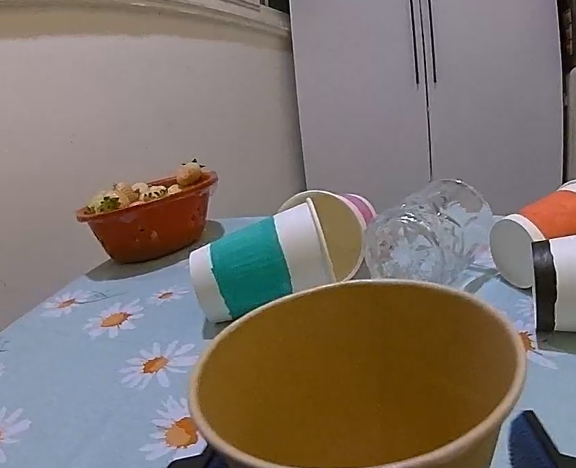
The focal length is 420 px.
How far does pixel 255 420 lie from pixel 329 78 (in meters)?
1.632

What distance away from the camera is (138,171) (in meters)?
0.941

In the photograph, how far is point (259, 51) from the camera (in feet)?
4.751

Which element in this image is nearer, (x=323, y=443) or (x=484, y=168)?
(x=323, y=443)

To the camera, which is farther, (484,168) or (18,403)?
(484,168)

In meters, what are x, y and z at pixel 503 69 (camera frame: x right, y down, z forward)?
(0.733, -0.633, 1.313)

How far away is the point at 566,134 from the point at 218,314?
1523mm

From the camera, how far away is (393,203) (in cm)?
164.0

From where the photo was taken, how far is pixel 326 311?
113 mm

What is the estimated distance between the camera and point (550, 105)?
127.3cm

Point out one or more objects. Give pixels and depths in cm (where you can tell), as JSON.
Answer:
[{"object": "teal-banded cup", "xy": [272, 268], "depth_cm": 26.9}, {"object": "orange cup", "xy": [561, 227]}, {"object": "glass tumbler", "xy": [424, 241]}, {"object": "brown paper cup", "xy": [362, 447], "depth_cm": 11.9}, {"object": "orange bowl", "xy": [148, 220], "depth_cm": 44.9}]

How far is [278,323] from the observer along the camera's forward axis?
110mm

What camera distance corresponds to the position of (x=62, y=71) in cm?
71.6

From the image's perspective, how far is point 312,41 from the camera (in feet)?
5.131

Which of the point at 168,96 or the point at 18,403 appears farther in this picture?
the point at 168,96

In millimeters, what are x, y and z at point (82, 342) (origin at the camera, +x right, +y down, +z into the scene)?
(-172, 79, 310)

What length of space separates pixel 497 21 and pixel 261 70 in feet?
2.836

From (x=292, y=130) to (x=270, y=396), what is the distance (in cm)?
167.8
